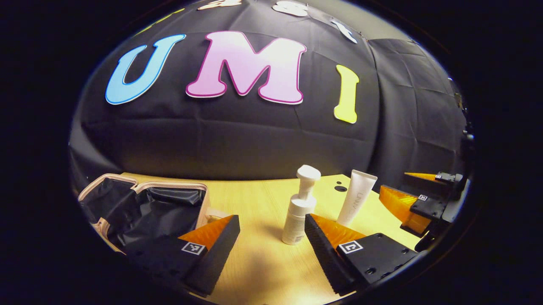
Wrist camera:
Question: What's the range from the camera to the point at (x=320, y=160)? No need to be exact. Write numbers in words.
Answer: fifty-one centimetres

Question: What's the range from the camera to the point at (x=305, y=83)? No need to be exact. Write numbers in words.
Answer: thirty-nine centimetres

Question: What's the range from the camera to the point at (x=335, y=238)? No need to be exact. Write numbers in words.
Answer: eight centimetres

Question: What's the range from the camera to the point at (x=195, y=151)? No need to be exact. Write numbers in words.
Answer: thirty-seven centimetres

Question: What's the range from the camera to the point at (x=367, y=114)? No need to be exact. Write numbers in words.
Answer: fifty-one centimetres

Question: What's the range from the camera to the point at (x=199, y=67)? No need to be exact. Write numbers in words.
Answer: twenty-seven centimetres

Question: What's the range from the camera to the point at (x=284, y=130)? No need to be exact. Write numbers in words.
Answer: forty-two centimetres

